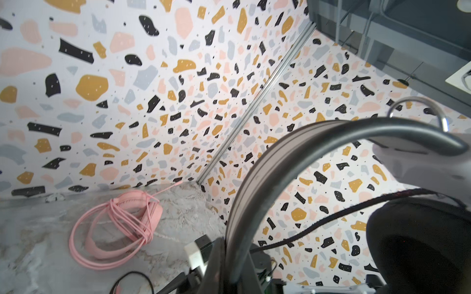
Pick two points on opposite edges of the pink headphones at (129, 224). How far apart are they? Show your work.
Actual size ≈ 15.7 cm
Opposite edges: (117, 197), (140, 247)
Apparent size = sqrt((140 - 117)^2 + (247 - 197)^2) = 55 px
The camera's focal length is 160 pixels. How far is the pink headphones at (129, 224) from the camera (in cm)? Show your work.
Depth = focal length * actual size / apparent size = 160 * 15.7 / 55 = 45.7 cm
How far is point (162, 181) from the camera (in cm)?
79.5
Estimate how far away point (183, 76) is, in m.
0.517
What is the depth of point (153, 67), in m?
0.444
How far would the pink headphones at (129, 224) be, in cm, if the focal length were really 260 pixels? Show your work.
Depth = focal length * actual size / apparent size = 260 * 15.7 / 55 = 74.2 cm
